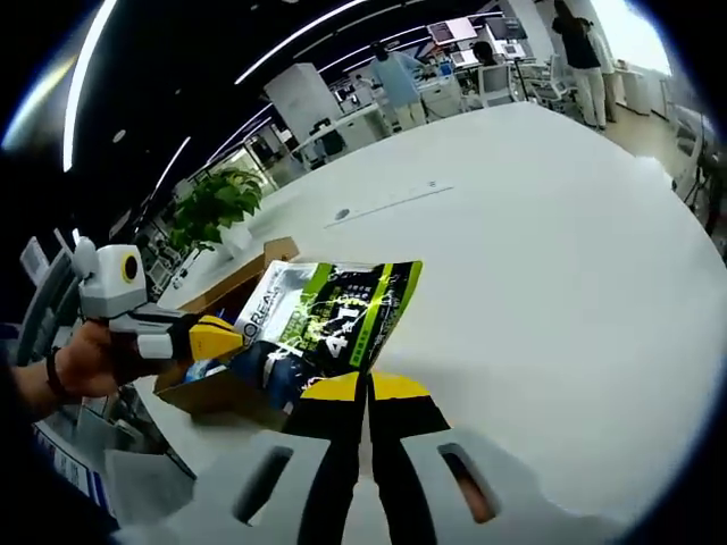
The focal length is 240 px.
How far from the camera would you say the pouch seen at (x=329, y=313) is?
161 mm
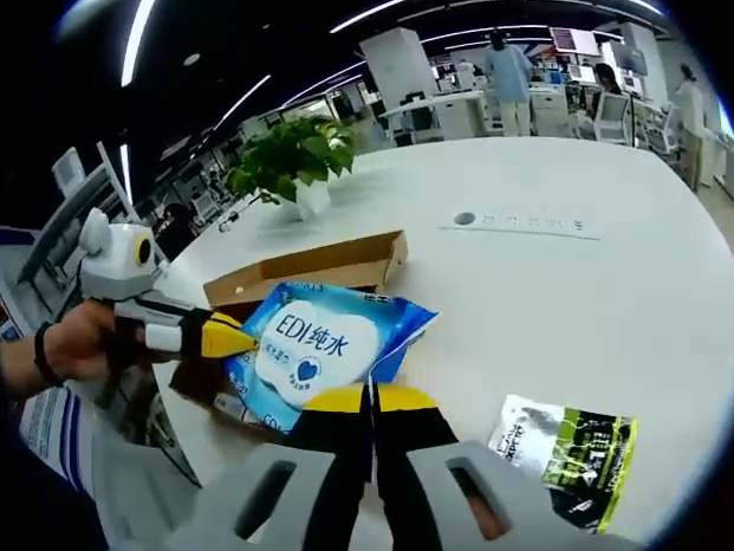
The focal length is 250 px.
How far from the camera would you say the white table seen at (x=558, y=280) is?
250 mm
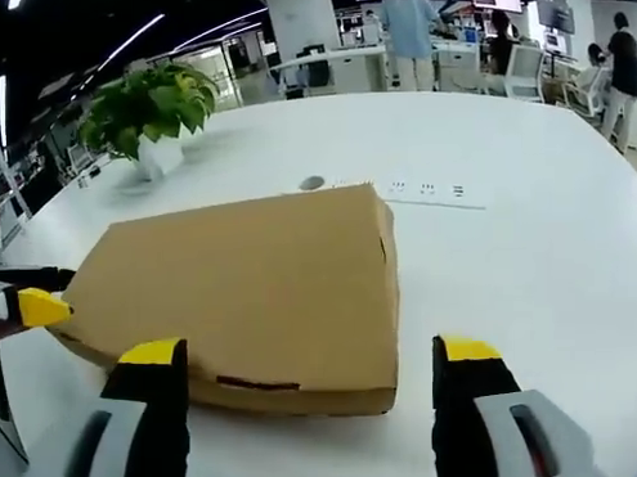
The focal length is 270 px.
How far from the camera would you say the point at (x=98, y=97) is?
379 mm
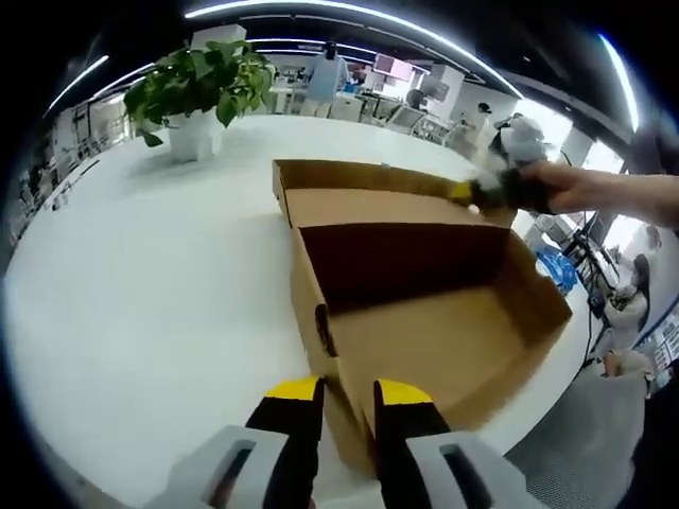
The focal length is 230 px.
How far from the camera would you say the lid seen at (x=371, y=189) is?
294 mm
